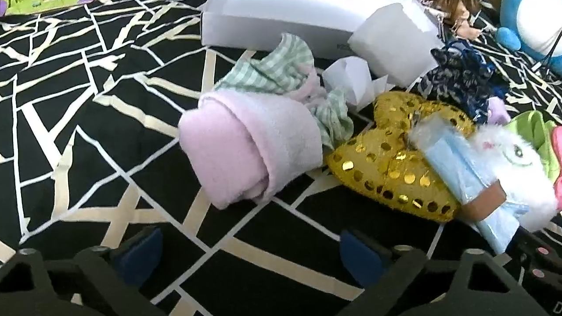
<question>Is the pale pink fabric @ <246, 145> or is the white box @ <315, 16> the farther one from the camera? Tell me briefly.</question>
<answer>The white box is the farther one.</answer>
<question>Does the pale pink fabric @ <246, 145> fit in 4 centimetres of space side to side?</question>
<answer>nope</answer>
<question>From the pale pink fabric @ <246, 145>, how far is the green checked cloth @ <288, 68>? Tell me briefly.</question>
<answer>Roughly 6.4 centimetres.</answer>
